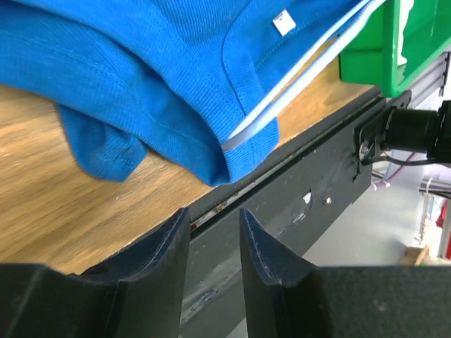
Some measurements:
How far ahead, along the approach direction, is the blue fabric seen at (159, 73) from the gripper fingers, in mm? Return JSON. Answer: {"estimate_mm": 55}
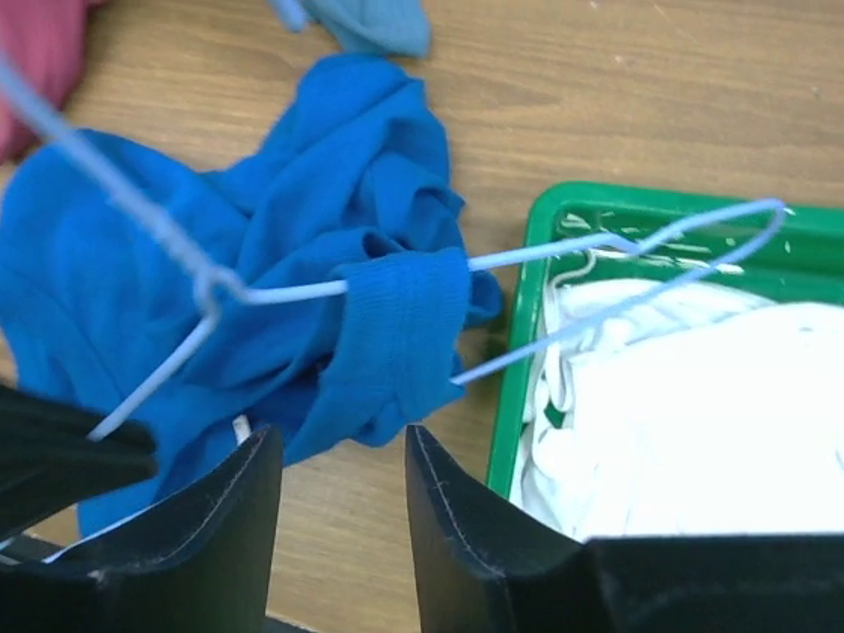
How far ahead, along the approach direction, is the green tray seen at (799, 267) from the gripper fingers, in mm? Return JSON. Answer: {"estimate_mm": 137}
